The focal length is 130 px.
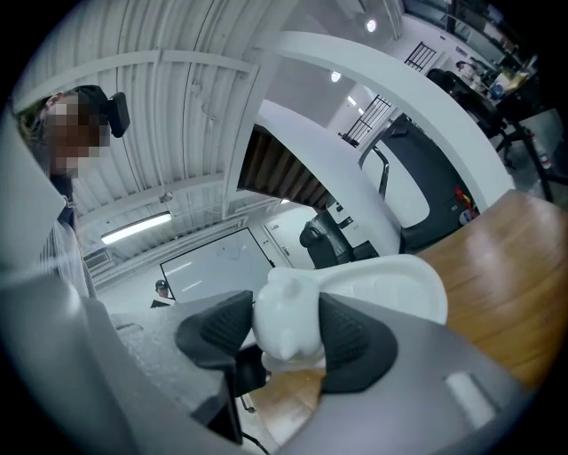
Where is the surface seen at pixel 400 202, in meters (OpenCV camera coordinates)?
(0.994, -0.214, 0.926)

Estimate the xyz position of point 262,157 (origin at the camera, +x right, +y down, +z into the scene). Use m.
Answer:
(-0.397, -1.229, 2.199)

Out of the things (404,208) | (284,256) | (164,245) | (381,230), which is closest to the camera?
(404,208)

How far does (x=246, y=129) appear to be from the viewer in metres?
1.507

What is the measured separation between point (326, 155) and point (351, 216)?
0.884 m

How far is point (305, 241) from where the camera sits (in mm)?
1153

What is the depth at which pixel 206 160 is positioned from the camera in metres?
1.770

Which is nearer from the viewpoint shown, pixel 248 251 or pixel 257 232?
pixel 248 251

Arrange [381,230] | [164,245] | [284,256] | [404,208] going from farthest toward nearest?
[284,256], [164,245], [381,230], [404,208]

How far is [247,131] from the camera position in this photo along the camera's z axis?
61.10 inches

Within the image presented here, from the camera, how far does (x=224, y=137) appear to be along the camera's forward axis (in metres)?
1.628

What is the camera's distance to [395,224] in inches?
53.99

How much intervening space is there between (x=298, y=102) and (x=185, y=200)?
4.855 m

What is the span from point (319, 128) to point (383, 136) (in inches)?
83.68

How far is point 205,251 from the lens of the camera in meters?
1.423

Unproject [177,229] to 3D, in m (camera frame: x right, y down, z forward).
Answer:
(-2.382, 0.058, 2.498)

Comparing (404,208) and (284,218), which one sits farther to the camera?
(284,218)

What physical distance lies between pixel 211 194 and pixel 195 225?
1004mm

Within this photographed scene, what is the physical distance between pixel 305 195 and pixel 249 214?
5.924ft

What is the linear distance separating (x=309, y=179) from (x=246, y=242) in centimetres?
182.9

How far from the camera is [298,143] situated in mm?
1302

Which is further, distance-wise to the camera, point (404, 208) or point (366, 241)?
point (366, 241)

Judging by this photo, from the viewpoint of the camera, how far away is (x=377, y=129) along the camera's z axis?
4.301 m
